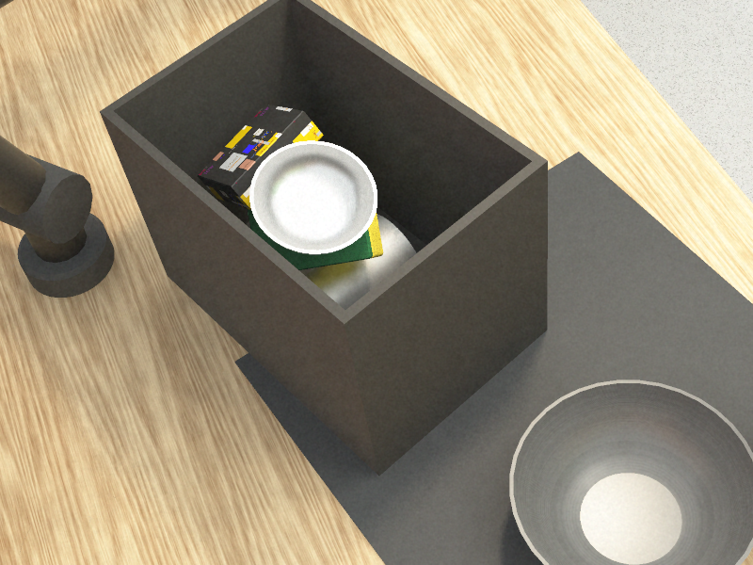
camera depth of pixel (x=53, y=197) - 1.054 m.
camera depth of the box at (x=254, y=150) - 1.004 m.
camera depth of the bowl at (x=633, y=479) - 0.964 m.
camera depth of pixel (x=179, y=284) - 1.130 m.
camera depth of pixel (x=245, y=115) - 1.081 m.
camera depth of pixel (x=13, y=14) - 1.407 m.
